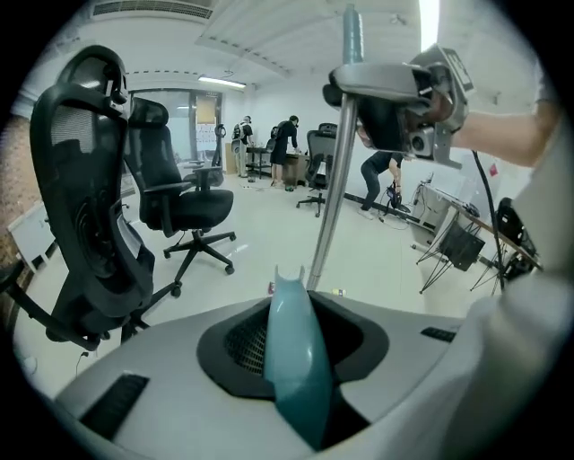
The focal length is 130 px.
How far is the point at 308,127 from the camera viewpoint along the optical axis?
2.63m

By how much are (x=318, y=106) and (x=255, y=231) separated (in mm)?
2942

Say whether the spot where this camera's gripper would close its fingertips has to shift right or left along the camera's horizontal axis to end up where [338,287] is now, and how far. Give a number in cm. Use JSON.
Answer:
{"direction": "right", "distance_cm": 35.2}

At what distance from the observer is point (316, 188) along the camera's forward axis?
1.74 metres

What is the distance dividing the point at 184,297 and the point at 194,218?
0.54 m

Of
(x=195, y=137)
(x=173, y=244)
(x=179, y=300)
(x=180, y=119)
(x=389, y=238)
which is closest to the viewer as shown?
(x=179, y=300)

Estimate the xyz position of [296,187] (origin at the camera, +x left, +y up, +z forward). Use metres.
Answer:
(-0.176, 0.907, 2.995)

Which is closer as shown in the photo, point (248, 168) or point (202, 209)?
point (202, 209)

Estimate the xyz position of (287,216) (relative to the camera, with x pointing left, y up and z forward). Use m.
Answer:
(0.016, 0.148, 1.778)

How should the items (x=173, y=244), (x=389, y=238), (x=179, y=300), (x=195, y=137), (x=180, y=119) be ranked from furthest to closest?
(x=195, y=137)
(x=180, y=119)
(x=389, y=238)
(x=173, y=244)
(x=179, y=300)

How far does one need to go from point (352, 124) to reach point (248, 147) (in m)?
3.89

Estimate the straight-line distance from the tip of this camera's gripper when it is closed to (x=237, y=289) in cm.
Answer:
86.2

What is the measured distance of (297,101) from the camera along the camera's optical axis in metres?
2.48

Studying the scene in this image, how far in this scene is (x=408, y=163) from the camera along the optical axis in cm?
175.8

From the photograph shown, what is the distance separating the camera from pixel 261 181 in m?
3.22

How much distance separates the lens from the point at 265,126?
3260 millimetres

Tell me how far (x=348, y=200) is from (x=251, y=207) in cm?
191.2

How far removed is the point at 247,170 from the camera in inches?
146.27

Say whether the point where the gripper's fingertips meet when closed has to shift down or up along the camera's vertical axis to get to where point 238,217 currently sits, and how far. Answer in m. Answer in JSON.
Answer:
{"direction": "up", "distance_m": 0.170}

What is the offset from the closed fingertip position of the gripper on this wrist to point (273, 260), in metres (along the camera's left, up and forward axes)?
(0.128, -0.216, 0.973)

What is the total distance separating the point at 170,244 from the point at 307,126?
3308mm

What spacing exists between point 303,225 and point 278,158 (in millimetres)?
1751

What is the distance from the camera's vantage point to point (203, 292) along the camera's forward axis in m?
0.75

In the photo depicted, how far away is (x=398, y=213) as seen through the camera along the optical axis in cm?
216.6

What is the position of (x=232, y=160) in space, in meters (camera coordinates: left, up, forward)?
(1.714, 2.052, 3.730)

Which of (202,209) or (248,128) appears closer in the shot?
(202,209)
